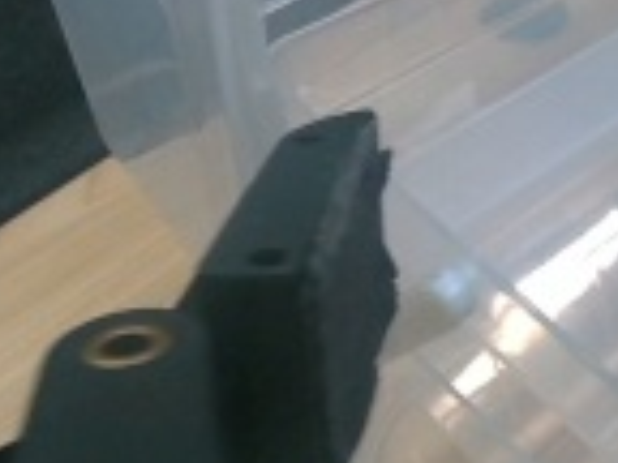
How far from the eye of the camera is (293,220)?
8.9cm

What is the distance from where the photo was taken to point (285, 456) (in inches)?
3.36

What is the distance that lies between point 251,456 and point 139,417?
0.059 ft

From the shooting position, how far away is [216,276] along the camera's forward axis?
0.083 m

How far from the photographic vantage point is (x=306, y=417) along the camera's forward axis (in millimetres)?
83

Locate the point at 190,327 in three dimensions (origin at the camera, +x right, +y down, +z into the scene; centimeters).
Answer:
(-0.9, 0.8, 8.1)

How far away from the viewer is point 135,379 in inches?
2.99

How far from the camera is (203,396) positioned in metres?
0.073

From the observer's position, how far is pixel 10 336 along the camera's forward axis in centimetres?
41.4

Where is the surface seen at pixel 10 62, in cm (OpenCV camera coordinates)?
(-49.0, -28.9, 171.6)

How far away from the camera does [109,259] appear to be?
433 millimetres

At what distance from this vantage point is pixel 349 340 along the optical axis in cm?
9.2

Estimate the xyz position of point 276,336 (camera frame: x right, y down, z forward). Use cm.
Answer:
(-0.2, 0.9, 8.2)
